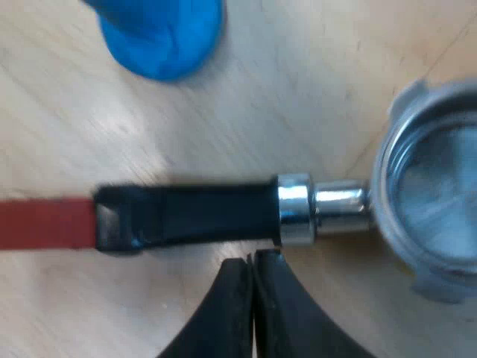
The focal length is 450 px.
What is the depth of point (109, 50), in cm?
17.7
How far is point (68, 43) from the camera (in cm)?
19.4
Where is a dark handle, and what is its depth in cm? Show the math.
Pixel: (138, 218)
Edges: (97, 219), (278, 211)
Size in the image = √((278 - 97)² + (219 - 211)²) = 181 px
Physical size ≈ 6.5 cm
Distance = focal length × physical size / size in the image = 450 × 6.5 / 181 = 16.2 cm
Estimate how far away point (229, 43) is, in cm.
17.6
